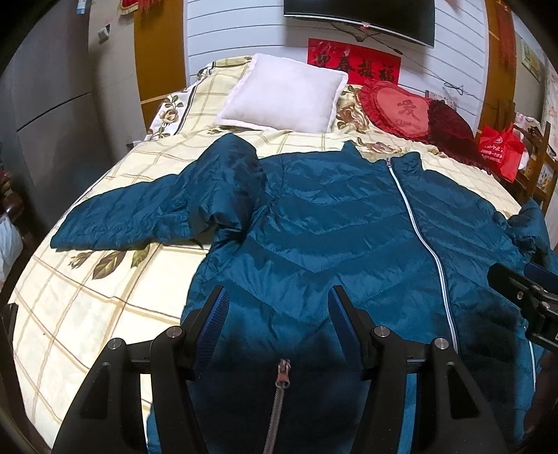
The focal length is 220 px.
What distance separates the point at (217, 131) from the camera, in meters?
0.633
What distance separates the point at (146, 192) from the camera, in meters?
0.311
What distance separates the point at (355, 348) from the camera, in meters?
0.072
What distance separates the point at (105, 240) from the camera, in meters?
0.246
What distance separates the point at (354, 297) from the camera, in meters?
0.185
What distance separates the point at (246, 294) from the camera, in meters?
0.187
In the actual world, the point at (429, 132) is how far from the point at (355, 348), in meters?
1.134
